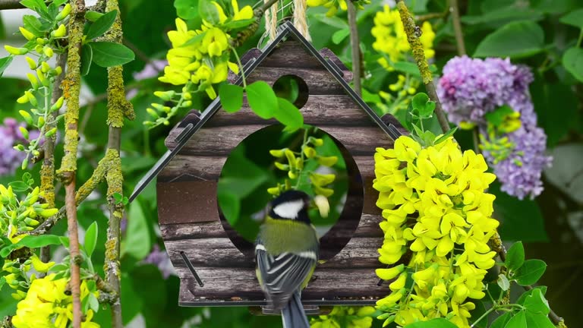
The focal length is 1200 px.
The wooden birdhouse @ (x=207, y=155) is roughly 20.0 cm across.
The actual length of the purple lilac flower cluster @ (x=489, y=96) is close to 15.1 cm.
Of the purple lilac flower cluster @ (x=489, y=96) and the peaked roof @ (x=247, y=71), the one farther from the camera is the purple lilac flower cluster.
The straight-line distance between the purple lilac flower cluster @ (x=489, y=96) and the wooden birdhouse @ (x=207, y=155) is 36.9 cm.
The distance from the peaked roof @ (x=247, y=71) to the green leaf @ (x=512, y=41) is 43.3 cm.
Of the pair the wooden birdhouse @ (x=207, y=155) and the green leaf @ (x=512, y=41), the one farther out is the green leaf.
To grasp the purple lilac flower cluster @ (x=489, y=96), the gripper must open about 7.5 cm.
